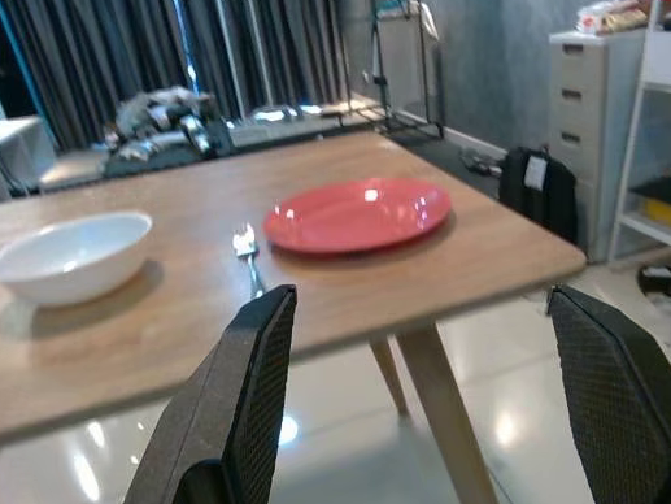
Q: Depth of point column 213, row 421 from the viewer? Reply in plain English.
A: About 6.5 centimetres.
Q: Depth of point column 29, row 257 from the viewer? Reply in plain English.
A: About 52.2 centimetres.
Q: Depth of point column 557, row 316 from the viewer? Reply in plain English.
A: About 9.7 centimetres.
Q: Depth of point column 463, row 307 from the viewer? Reply in plain English.
A: About 39.6 centimetres.
Q: Depth of point column 208, row 447 from the viewer? Reply in plain English.
A: About 6.2 centimetres.
Q: Depth of point column 234, row 387 from the viewer? Reply in plain English.
A: About 6.9 centimetres.
Q: Length of the straight line joining point column 213, row 421 and point column 208, row 447? Reply in plain English.
A: Looks like 0.4 centimetres.
